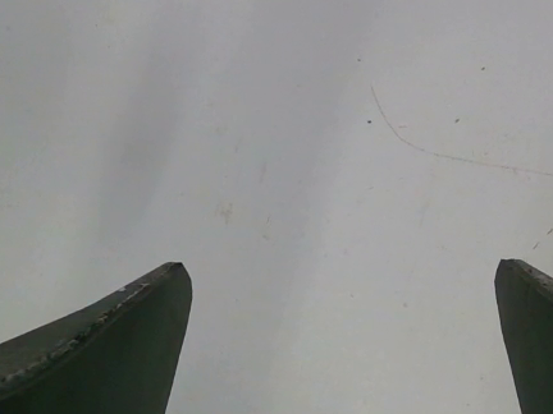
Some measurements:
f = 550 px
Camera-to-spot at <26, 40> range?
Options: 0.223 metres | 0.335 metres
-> 0.335 metres
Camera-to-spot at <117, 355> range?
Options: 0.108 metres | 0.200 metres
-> 0.108 metres
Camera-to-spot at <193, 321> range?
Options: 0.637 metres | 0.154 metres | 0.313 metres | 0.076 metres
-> 0.313 metres
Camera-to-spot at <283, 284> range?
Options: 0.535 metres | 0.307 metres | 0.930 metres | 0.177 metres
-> 0.307 metres
